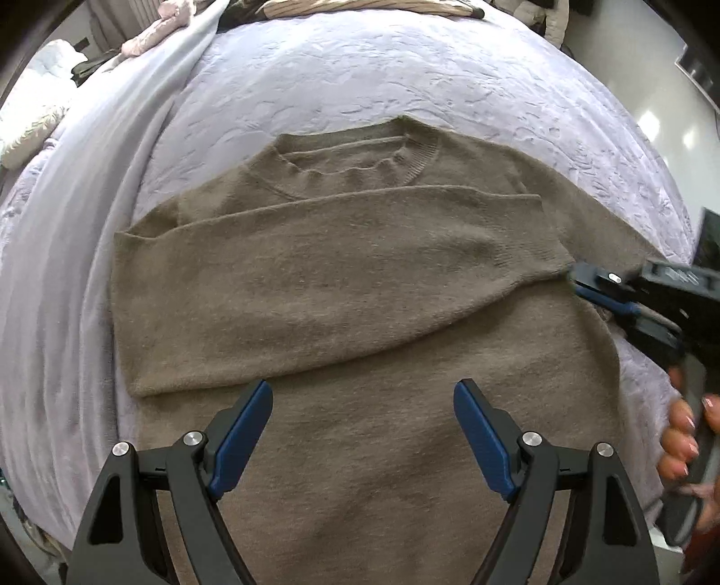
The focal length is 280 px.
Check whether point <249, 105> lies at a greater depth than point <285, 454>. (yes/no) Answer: yes
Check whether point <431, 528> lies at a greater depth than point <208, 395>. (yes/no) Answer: no
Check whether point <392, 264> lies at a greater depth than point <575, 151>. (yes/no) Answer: no
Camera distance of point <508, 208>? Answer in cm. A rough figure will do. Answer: 21 cm
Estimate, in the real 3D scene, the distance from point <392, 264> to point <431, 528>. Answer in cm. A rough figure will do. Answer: 19 cm
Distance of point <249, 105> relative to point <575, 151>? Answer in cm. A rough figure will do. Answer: 42 cm
